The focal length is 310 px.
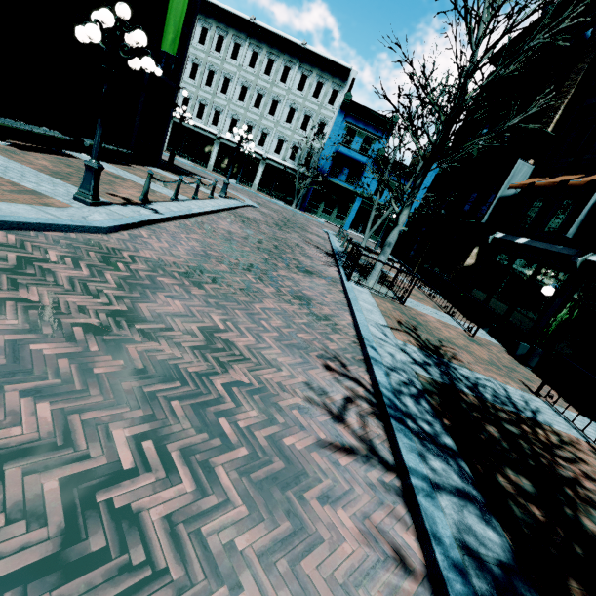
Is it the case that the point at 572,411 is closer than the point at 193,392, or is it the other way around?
the point at 193,392

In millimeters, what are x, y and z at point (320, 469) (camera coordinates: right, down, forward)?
(206, 1585, 2893)

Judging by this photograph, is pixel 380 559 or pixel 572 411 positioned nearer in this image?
pixel 380 559

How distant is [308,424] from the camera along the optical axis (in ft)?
11.1

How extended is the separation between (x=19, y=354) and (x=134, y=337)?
3.27ft

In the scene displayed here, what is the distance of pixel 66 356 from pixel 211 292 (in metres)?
2.71

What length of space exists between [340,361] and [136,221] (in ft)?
17.5

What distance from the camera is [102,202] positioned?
718 cm

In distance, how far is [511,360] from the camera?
370 inches

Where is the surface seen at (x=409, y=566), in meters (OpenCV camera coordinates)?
(0.85, 2.04, 2.39)

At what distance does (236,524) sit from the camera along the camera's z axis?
2169mm

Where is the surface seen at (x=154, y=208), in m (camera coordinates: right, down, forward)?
(-3.97, -2.48, 8.62)

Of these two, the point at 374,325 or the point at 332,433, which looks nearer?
the point at 332,433

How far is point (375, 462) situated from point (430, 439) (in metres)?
0.97

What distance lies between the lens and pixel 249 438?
9.47ft

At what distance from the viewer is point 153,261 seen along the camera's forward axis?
5651 millimetres

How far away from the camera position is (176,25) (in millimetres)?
13185

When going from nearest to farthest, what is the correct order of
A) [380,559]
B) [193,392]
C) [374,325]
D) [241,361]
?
[380,559]
[193,392]
[241,361]
[374,325]

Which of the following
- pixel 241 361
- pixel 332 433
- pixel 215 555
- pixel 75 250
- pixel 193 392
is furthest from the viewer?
pixel 75 250

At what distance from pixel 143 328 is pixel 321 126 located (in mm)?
32311

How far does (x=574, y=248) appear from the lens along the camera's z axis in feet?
34.2

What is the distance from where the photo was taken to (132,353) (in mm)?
3274

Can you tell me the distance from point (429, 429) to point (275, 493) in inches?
93.9
